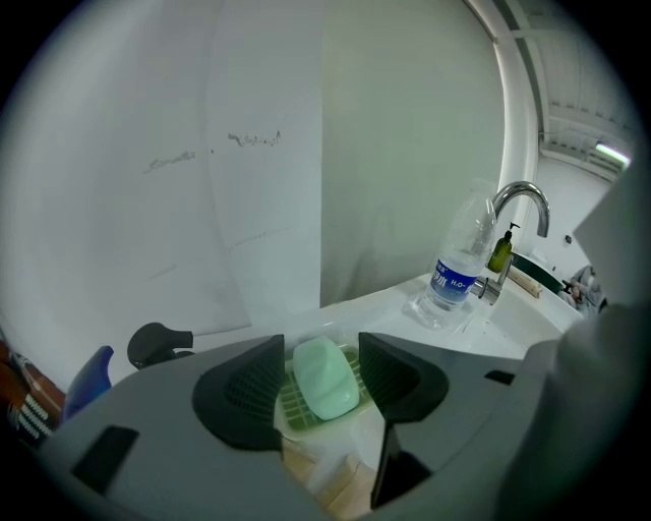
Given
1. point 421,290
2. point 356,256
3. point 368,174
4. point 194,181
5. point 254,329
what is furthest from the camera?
point 356,256

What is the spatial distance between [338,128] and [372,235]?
0.29 meters

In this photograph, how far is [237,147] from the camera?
3.76 inches

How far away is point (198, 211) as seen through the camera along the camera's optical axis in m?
0.10

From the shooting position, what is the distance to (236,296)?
151 mm

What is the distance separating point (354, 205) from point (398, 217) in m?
0.17

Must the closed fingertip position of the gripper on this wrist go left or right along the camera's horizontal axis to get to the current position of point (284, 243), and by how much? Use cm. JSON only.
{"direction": "left", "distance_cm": 4.7}

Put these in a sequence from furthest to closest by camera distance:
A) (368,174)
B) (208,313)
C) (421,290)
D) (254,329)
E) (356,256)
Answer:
(356,256), (368,174), (421,290), (254,329), (208,313)

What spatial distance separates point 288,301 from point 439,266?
0.686 ft

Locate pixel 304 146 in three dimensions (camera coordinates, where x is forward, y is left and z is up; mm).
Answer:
(114, 17, 99)

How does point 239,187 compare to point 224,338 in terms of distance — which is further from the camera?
point 224,338

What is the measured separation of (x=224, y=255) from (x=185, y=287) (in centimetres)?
5.8

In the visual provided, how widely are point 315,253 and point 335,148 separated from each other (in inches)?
10.54

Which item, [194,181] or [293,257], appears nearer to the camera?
[194,181]

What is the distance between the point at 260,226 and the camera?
0.432ft

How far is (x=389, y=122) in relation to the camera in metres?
0.29

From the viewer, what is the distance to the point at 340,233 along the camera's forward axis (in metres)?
0.40

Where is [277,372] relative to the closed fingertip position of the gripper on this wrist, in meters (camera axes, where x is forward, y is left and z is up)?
(-0.027, 0.038, -0.018)

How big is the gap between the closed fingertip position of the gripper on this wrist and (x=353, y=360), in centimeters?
9.7

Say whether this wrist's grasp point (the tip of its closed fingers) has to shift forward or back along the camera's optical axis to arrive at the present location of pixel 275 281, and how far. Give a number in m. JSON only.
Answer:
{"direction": "forward", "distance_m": 0.052}

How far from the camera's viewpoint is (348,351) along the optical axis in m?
0.18

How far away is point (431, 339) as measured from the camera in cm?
20.1

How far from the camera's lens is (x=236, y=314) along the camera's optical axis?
0.527 ft

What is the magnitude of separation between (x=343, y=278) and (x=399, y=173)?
0.35 metres

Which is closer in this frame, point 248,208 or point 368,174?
point 248,208

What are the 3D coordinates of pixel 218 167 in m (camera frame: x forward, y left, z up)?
(0.097, 0.084, 0.074)

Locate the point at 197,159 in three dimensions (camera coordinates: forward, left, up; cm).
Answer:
(8.7, 9.9, 7.9)
